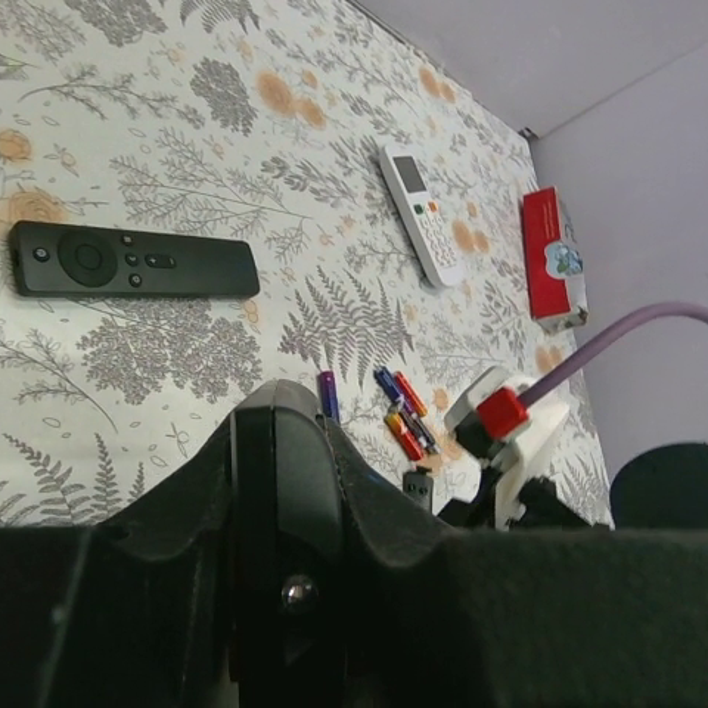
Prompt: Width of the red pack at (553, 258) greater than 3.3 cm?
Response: Yes

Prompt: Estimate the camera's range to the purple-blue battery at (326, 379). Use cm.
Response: 40.3

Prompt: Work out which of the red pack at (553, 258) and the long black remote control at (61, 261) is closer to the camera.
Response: long black remote control

